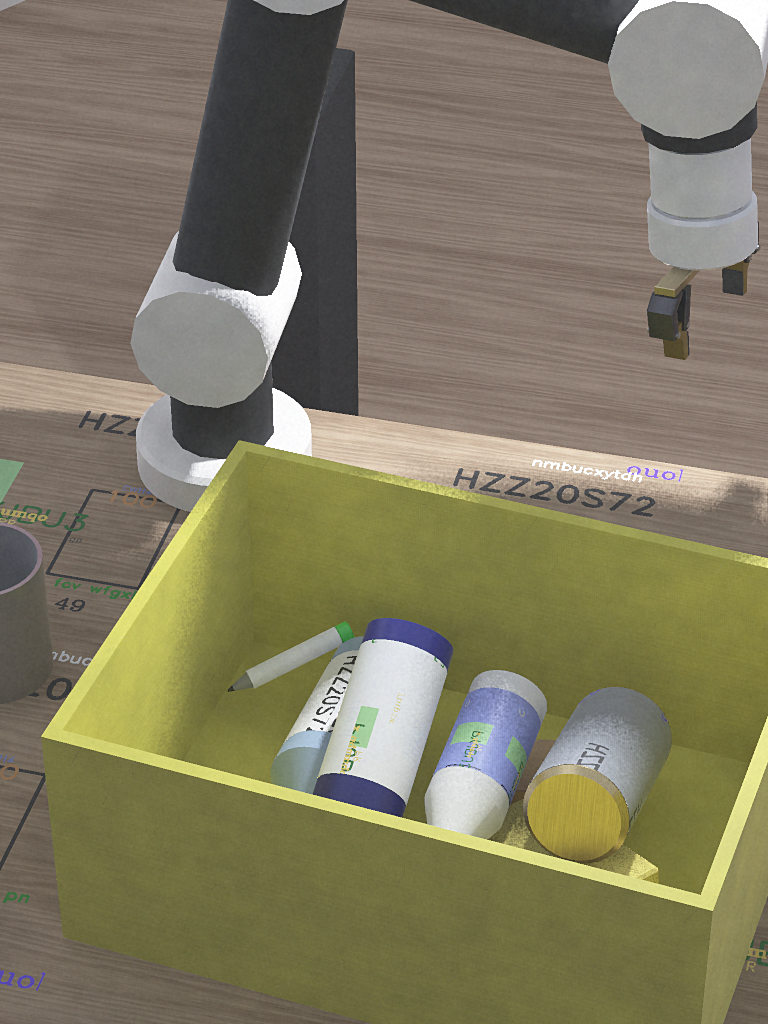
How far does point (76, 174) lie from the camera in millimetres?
4059

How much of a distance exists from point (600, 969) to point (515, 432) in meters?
2.046

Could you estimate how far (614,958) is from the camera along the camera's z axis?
1.548 m

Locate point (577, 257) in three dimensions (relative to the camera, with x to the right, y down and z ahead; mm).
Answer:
(271, -356, 3886)

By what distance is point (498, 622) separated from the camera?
1829 mm

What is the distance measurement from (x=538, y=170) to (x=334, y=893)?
2.581 metres

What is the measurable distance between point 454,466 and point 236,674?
280 mm

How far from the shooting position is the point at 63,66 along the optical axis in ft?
14.119

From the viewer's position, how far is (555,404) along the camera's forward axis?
11.870 feet

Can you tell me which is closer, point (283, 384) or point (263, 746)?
point (263, 746)

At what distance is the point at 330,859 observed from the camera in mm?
1582

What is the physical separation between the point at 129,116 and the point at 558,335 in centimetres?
84.3

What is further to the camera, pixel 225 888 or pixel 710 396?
pixel 710 396

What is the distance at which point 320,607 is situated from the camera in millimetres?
1878

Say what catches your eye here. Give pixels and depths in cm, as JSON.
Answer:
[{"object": "marker", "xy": [294, 657], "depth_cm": 182.7}]

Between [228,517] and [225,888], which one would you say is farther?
[228,517]

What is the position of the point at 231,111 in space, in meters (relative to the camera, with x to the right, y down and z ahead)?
(-0.101, -0.266, 1.845)

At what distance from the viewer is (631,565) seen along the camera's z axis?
1.759m
